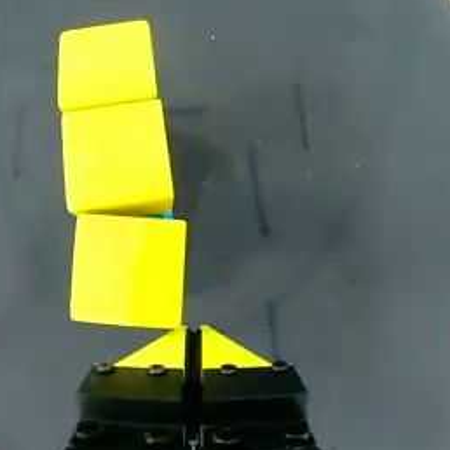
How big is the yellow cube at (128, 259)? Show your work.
Physical size ≈ 2.9 cm
Edge pixels: (125, 324), (131, 218)
Size in pixels = √((131 − 125)² + (324 − 218)²) = 106 px
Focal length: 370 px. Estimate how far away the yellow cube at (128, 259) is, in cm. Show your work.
Depth = focal length × physical size ÷ size in pixels = 370 × 2.9 ÷ 106 = 10.1 cm
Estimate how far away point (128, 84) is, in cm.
10.6
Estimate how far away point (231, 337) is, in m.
0.175
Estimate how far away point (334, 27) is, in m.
0.221
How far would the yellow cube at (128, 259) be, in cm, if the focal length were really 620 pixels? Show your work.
Depth = focal length × physical size ÷ size in pixels = 620 × 2.9 ÷ 106 = 17.0 cm
